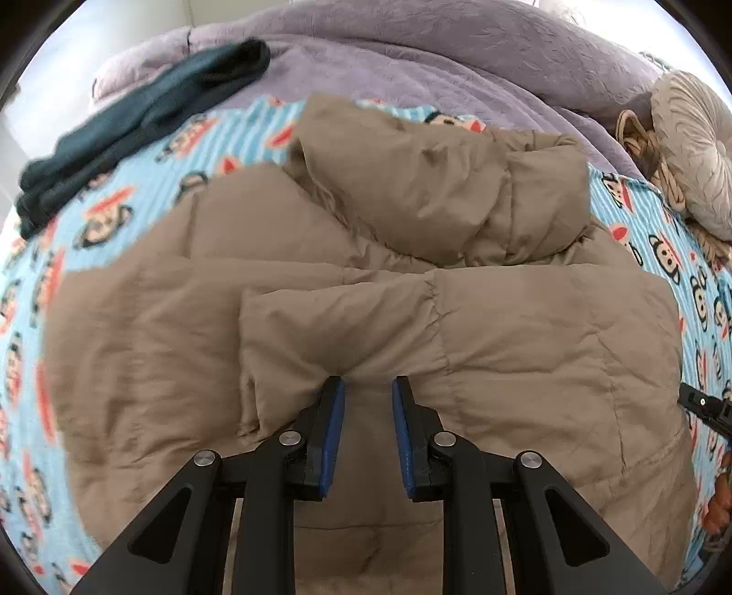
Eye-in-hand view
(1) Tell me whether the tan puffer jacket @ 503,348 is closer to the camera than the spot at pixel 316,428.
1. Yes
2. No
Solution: 2
